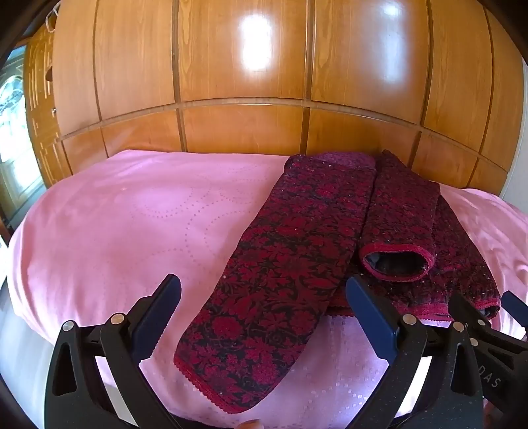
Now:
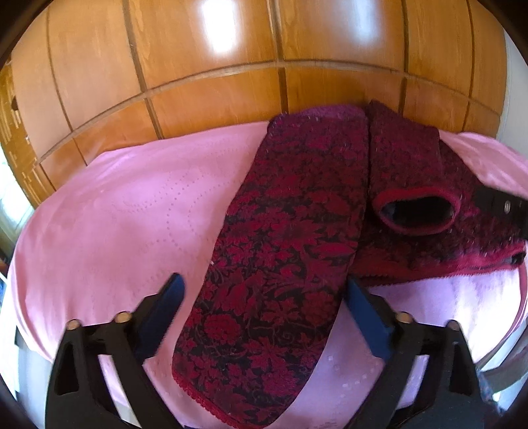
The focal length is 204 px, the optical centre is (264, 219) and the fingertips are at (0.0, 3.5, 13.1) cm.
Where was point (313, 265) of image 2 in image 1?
[303, 291]
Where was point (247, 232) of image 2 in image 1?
[257, 258]
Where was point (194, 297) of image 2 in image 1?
[202, 301]
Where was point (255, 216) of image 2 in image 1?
[265, 247]
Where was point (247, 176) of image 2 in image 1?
[262, 209]
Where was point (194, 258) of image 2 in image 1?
[206, 270]
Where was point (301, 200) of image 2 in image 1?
[303, 241]
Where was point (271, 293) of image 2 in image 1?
[269, 307]
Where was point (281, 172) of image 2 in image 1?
[291, 213]
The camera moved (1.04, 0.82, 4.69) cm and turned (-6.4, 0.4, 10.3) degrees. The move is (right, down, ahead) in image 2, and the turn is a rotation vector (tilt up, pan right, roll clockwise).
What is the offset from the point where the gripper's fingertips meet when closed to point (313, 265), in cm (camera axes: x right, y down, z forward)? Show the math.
In image 1: (303, 291)
Lens distortion: small
Without the rotation = (303, 291) rotated by (6.4, -0.4, -10.3) degrees = (310, 259)
Parallax in y = 259 - 265 = -6 px, too small to triangulate
Estimated depth ≈ 14.5 cm
Right of the camera ≈ 3.6 cm
Down from the camera ≈ 3.4 cm
From the fingertips = (right, down, depth) - fingertips = (3.6, 3.4, 14.5) - (0.0, 3.5, 13.1) = (3.6, -0.1, 1.4) cm
Is that point where the fingertips would close? maybe
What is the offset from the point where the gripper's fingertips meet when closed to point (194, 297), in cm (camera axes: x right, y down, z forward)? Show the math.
In image 1: (202, 301)
Lens distortion: too large to triangulate
Estimated depth ≈ 18.5 cm
Right of the camera ≈ -7.1 cm
Down from the camera ≈ 7.8 cm
From the fingertips = (right, down, depth) - fingertips = (-7.1, 7.8, 18.5) - (0.0, 3.5, 13.1) = (-7.1, 4.3, 5.4) cm
Is that point where the fingertips would close? no
